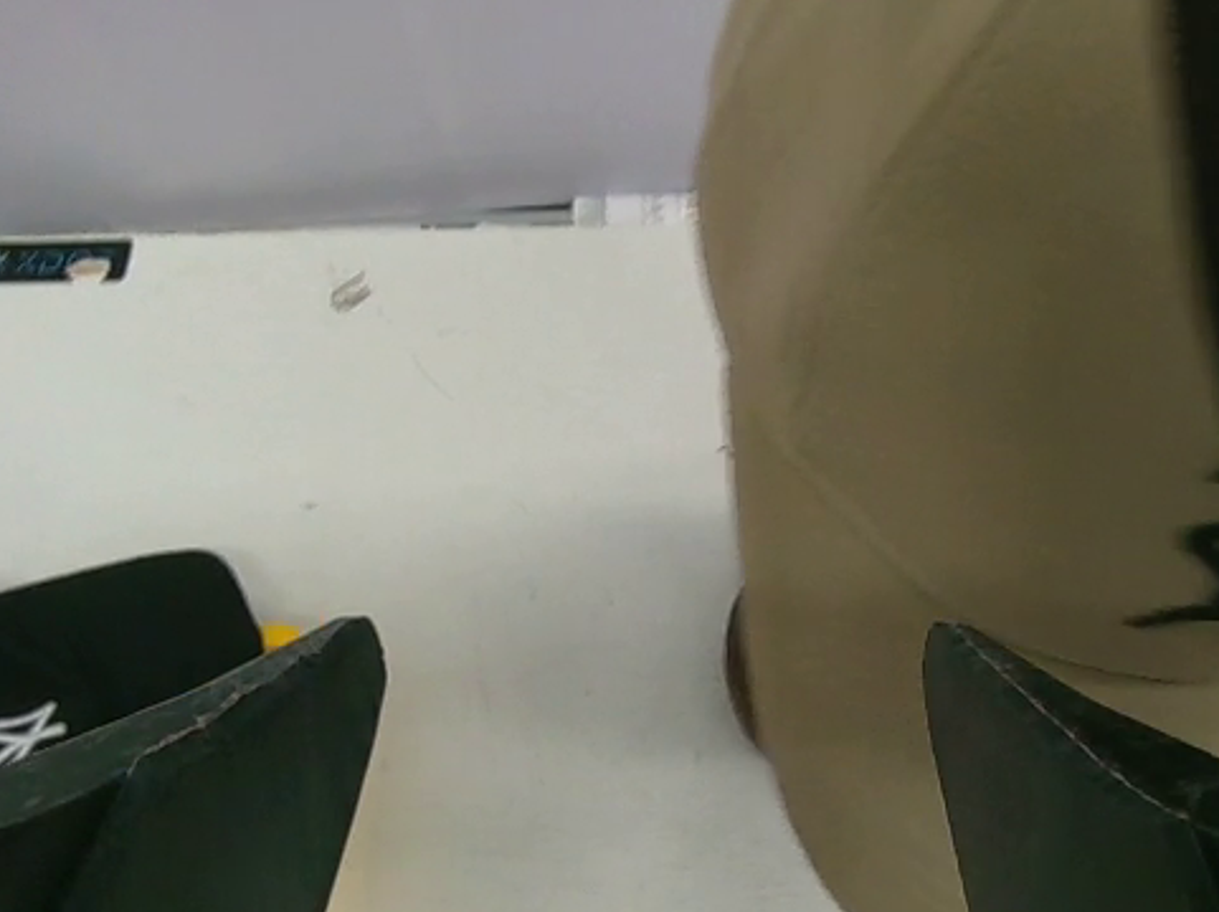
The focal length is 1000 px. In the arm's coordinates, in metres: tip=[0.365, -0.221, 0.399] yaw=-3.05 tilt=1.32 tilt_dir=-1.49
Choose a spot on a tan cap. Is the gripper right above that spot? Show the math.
Tan cap: pixel (959, 424)
Spot straight below the gripper: (652, 889)
Gap right in the picture ≈ 0.051 m
Gap up in the picture ≈ 0.038 m
Picture right, in the arm's axes = (cos(yaw), sin(yaw)) = (cos(-3.05), sin(-3.05)) = (-0.996, -0.091)
Picture up, in the arm's axes = (-sin(yaw), cos(yaw)) = (0.091, -0.996)
Move = gap right * picture right + gap up * picture up = 0.051 * (-0.996, -0.091) + 0.038 * (0.091, -0.996) = (-0.047, -0.042) m
Goal = tip + move = (0.365, -0.221) + (-0.047, -0.042) = (0.318, -0.263) m
Length of the move = sqrt((-0.047)^2 + (-0.042)^2) = 0.063 m
Lined up (within 0.02 m)? 0.063 >= 0.02, so no
